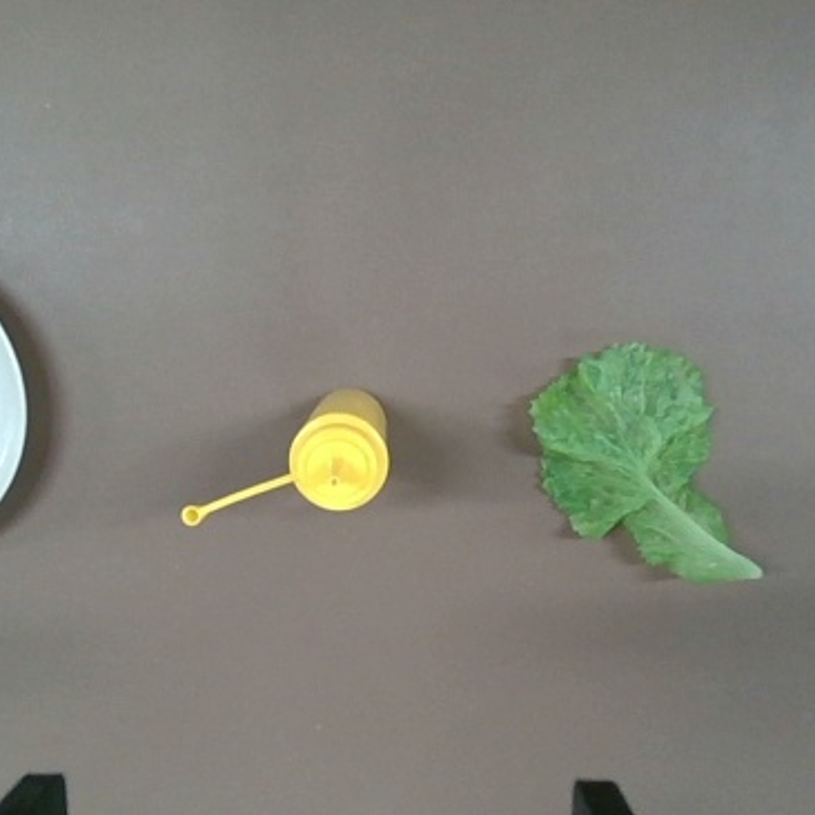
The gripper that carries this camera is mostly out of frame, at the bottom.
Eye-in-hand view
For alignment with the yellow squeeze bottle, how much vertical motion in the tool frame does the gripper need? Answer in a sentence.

Seen from the wrist camera, the yellow squeeze bottle sits off the gripper axis vertically, at 5.2cm up.

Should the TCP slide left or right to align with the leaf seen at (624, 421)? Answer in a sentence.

Relative to my fingers, the leaf seen at (624, 421) is on my right.

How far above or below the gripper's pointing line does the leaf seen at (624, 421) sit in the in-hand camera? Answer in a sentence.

In the gripper's frame, the leaf seen at (624, 421)'s up/down displacement from the approach line is 5.7cm up.

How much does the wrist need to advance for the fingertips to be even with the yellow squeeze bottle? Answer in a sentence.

In the pointing direction, the distance still to close between the jaws and the yellow squeeze bottle is 24.6cm.

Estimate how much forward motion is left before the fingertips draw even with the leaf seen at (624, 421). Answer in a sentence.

The along-axis distance from the fingertips to the leaf seen at (624, 421) works out to 37.6cm.

